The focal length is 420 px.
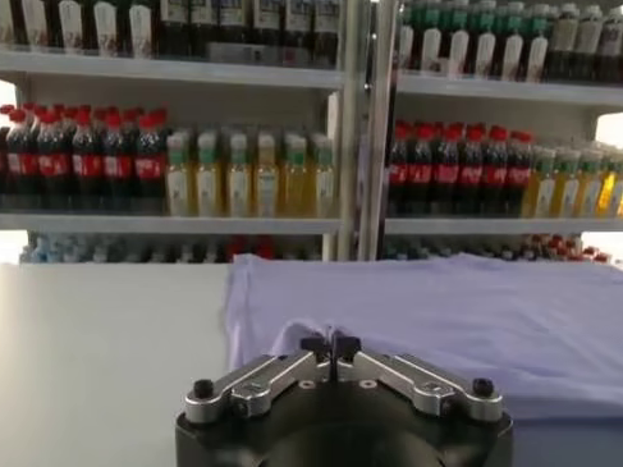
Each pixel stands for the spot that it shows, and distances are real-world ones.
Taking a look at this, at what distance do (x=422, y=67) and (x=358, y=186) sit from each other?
370 millimetres

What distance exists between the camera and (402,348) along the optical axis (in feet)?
1.18

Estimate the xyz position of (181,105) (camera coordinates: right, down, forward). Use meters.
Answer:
(-0.403, -0.394, 1.298)

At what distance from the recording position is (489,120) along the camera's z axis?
1474mm

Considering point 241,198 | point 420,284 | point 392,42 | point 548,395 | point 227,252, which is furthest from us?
point 227,252

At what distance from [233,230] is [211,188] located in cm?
11.5

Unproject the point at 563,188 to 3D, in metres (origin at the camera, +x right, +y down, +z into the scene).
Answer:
(0.700, -0.124, 1.181)

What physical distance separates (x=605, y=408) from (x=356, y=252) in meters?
0.76

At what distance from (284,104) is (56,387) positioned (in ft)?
3.89

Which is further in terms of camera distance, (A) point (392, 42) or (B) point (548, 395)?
(A) point (392, 42)

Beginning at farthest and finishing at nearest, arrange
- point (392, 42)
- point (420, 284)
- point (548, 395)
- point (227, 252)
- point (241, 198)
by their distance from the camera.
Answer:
point (227, 252) → point (241, 198) → point (392, 42) → point (420, 284) → point (548, 395)

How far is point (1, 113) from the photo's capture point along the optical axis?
1.00 metres

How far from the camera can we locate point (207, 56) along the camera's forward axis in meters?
1.00

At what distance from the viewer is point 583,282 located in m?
0.54

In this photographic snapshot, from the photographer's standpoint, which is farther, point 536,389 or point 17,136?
point 17,136

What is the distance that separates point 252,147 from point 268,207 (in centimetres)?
15.7

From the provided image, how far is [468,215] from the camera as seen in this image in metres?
1.17

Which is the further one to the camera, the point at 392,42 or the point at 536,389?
the point at 392,42

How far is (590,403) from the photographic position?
286 millimetres

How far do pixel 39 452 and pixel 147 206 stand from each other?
84.5 cm

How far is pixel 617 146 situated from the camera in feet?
4.44

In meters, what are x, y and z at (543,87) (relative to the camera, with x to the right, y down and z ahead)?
(0.596, -0.375, 1.097)

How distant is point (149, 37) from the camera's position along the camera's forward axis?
37.56 inches
